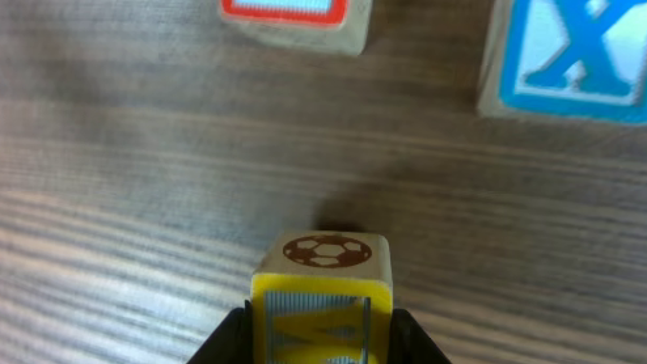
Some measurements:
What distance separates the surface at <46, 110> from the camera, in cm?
It's about 14.4cm away.
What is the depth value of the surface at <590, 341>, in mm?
About 113mm from the camera.
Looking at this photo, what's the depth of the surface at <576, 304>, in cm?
About 11.3cm from the camera.
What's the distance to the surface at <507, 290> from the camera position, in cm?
That's 11.7cm.
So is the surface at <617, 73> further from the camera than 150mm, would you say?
No
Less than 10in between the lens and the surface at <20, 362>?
Yes
